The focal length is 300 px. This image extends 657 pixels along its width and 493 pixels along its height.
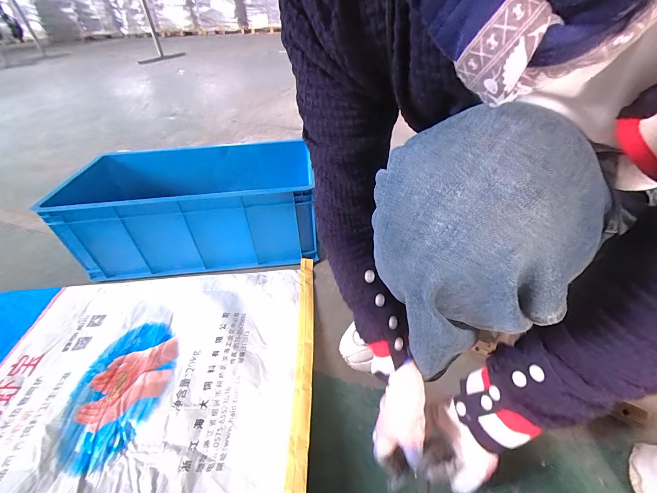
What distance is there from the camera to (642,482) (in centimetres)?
37.4

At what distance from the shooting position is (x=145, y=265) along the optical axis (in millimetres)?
719

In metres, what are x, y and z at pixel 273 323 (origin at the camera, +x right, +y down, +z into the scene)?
(-0.113, 0.157, 0.612)

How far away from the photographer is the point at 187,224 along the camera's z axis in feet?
2.183

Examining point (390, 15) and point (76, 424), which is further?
point (76, 424)

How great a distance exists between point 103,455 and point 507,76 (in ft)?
2.126

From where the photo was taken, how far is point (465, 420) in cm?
33.2

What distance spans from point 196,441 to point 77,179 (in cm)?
66.7

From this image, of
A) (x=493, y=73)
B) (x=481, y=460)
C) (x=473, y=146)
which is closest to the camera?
(x=493, y=73)

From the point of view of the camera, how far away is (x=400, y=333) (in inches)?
14.15

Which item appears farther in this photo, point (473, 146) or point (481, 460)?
point (481, 460)

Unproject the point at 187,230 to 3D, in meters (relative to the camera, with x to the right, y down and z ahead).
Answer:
(-0.319, -0.036, 0.674)

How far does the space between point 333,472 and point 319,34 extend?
507 millimetres

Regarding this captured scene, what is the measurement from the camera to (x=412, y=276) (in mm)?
185

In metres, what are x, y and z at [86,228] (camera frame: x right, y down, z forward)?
(-0.517, -0.039, 0.639)

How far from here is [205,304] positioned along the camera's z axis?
65.5cm

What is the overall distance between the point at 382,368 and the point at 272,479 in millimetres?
206

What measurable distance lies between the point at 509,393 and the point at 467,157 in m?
0.254

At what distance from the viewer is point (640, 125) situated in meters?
0.154

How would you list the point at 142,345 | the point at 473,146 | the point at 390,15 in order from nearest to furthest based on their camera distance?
1. the point at 473,146
2. the point at 390,15
3. the point at 142,345

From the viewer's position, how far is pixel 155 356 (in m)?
0.568

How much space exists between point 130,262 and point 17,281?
0.333 meters

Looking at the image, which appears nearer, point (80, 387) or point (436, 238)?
point (436, 238)
